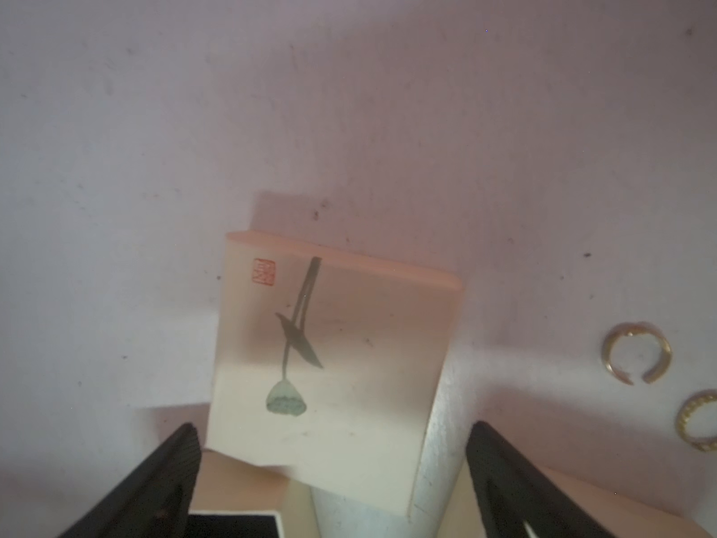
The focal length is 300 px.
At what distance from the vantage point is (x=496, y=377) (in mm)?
132

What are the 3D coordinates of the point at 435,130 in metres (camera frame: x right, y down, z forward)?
(0.029, -0.050, 0.119)

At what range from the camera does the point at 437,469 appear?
14.1cm

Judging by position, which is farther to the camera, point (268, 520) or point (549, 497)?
point (268, 520)

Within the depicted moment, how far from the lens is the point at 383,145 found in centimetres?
12.2

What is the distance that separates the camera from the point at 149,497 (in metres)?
0.063

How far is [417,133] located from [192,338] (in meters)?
0.135

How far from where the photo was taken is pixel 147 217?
136 millimetres

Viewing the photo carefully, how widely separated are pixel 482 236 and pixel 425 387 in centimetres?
5.9

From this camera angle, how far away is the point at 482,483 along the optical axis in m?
0.096

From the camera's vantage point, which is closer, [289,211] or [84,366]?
[289,211]

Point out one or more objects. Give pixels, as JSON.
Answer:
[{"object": "gold ring", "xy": [710, 421]}]

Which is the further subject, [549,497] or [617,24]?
[617,24]

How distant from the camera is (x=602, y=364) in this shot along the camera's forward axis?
12.6cm

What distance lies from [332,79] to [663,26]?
11.2 cm

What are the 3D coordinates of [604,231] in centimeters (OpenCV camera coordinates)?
(9.0, -1.3, 11.8)

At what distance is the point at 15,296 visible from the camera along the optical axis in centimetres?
15.1

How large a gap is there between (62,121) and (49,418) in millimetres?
155
